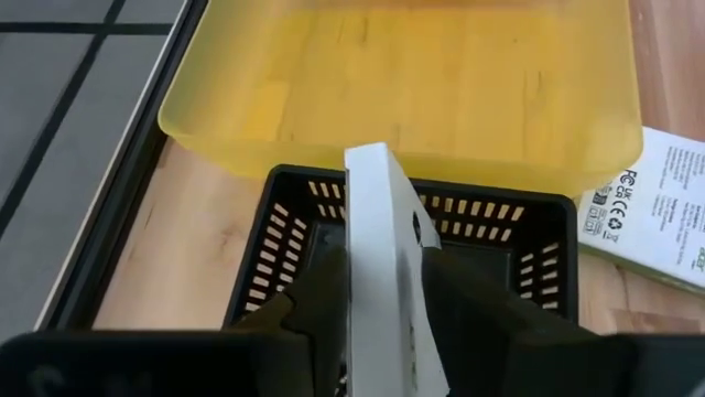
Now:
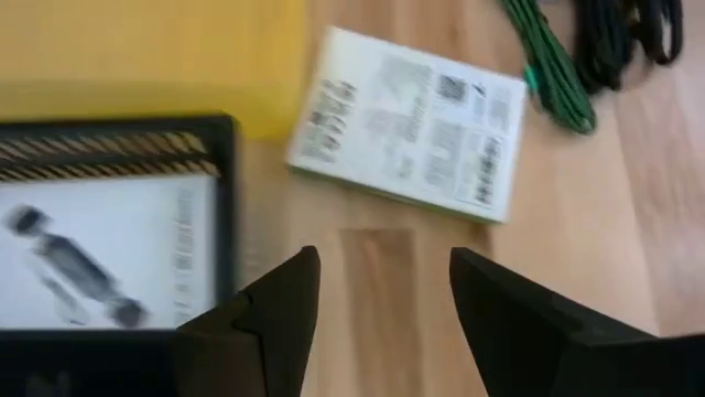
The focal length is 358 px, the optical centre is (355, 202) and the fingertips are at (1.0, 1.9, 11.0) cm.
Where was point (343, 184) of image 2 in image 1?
[622, 265]
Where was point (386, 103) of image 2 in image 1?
[674, 191]
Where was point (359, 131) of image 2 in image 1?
[644, 216]
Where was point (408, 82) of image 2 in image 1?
[699, 171]
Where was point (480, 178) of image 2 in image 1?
out of view
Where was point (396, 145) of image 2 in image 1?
[688, 234]
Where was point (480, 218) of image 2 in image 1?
out of view
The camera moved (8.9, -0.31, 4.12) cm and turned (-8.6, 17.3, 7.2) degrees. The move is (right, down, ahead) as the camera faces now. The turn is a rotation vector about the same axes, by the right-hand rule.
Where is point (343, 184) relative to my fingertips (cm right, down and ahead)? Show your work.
Match in image 1: (622, 265)
Lens distortion: small
Corrected for the turn = (622, 265) rotated by (8.6, -17.3, -7.2) degrees = (482, 183)
Parallax in x = 482 - 343 = 139 px
Pixels from centre = 482 - 355 = 127 px
Depth = (focal length * move right - pixels from centre * move ahead) / parallax = (358 * 8.9 - 127 * 4.12) / 139 = (3186.2 - 523.24) / 139 = 2662.96 / 139 = 19.2 cm
Right of the camera = (x - centre x) * depth / focal length = (343 - 355) * 19.2 / 358 = -0.6 cm
Down from the camera = (y - centre y) * depth / focal length = (184 - 202) * 19.2 / 358 = -1.0 cm
Offset = (right, down, depth) - fingertips = (-0.6, -1.0, 19.2) - (1.0, 1.9, 11.0) = (-1.6, -2.9, 8.2) cm
Between the fingers? no
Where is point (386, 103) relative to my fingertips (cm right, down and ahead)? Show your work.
Match in image 1: (674, 191)
Lens distortion: small
Corrected for the turn = (674, 191) rotated by (8.6, -17.3, -7.2) degrees = (516, 116)
Parallax in x = 516 - 386 = 130 px
Pixels from centre = 516 - 355 = 161 px
Depth = (focal length * move right - pixels from centre * move ahead) / parallax = (358 * 8.9 - 161 * 4.12) / 130 = (3186.2 - 663.32) / 130 = 2522.88 / 130 = 19.4 cm
Right of the camera = (x - centre x) * depth / focal length = (386 - 355) * 19.4 / 358 = 1.7 cm
Down from the camera = (y - centre y) * depth / focal length = (103 - 202) * 19.4 / 358 = -5.4 cm
Offset = (right, down, depth) - fingertips = (1.7, -5.4, 19.4) - (1.0, 1.9, 11.0) = (0.7, -7.3, 8.4) cm
Between the fingers? no
